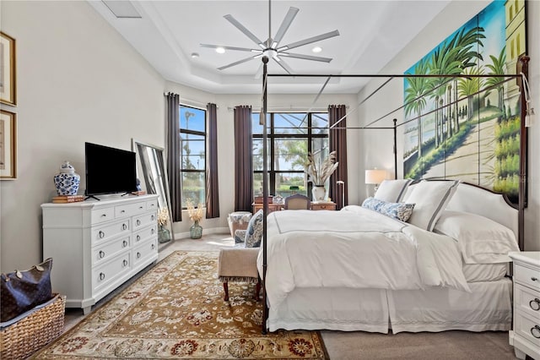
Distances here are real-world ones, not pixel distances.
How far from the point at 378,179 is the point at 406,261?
2.35 m

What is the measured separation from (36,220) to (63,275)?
21.2 inches

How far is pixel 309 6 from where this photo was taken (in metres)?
3.21

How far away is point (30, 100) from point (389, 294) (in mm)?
3344

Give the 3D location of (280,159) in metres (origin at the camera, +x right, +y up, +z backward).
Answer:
(0.23, 0.46, -5.88)

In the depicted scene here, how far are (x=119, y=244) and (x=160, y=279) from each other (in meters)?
0.67

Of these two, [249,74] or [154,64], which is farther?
[249,74]

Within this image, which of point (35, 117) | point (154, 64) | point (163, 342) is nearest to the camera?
point (163, 342)

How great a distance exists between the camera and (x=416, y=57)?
11.5 ft

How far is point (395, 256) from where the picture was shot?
1.93 metres

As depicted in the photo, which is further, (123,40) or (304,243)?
(123,40)

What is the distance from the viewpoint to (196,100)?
216 inches

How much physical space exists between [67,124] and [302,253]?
265 cm

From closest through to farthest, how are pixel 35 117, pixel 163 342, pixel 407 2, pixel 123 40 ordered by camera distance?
pixel 163 342 < pixel 35 117 < pixel 407 2 < pixel 123 40

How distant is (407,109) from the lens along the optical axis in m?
3.67

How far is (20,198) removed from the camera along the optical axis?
218cm

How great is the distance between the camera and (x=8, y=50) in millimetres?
2070

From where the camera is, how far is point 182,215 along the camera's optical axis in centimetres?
526

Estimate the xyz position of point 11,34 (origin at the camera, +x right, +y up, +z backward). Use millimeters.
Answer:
(-2064, 1162, -2107)

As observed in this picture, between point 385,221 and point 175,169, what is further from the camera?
point 175,169

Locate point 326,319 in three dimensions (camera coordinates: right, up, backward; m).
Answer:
(0.43, -1.05, -2.01)

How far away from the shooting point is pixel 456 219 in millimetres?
2088

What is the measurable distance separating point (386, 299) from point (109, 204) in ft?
8.40
